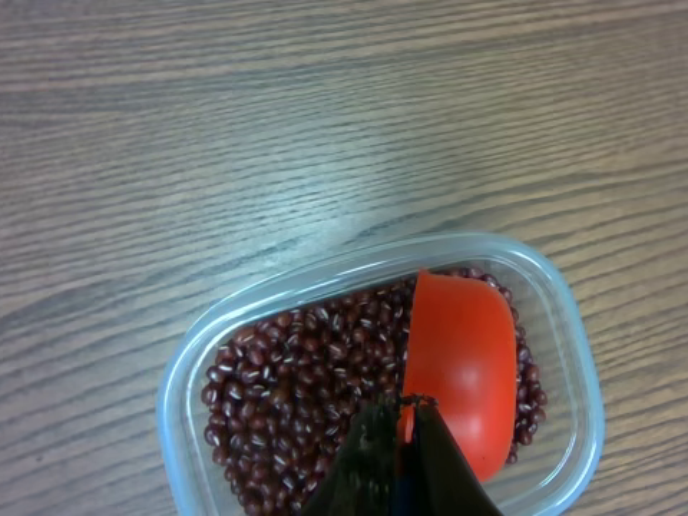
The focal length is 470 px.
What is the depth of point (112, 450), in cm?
21.8
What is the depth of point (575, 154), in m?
0.264
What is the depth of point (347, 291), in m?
0.199
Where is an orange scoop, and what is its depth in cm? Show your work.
Position in the image: (462, 360)
Endpoints: (406, 370), (514, 383)
Apparent span = √((514 − 406)² + (383 − 370)²) = 109 px
Real span ≈ 3.0 cm
Distance = focal length × real span / apparent span = 470 × 3.0 / 109 = 12.9 cm
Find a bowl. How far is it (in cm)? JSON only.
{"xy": [430, 251], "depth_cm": 17.3}
